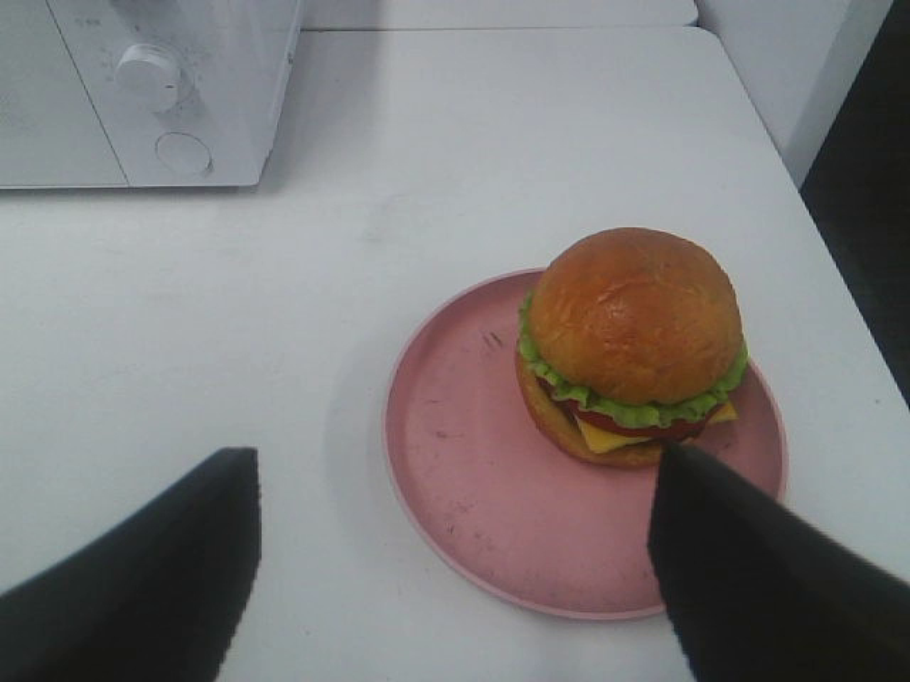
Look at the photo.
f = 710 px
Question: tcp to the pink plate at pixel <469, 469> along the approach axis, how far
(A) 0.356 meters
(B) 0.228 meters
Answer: (B) 0.228 meters

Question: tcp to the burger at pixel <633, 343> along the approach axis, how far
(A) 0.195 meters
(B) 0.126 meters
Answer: (A) 0.195 meters

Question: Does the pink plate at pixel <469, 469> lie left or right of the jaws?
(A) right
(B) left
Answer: (A) right

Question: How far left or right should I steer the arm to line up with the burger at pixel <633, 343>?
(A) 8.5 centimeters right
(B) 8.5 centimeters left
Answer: (A) 8.5 centimeters right

